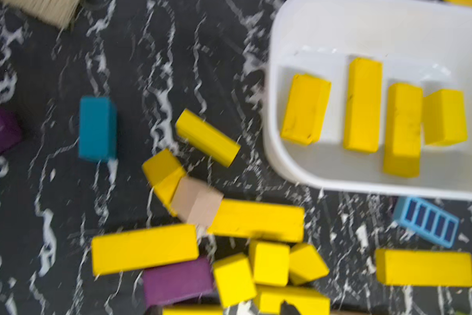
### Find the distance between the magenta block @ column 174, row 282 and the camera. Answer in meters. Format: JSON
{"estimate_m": 0.228}

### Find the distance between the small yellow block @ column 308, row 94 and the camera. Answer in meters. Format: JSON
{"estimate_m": 0.247}

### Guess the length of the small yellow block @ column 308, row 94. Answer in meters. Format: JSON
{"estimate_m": 0.063}

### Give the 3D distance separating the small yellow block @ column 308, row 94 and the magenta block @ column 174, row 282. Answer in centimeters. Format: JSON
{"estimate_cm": 20.0}

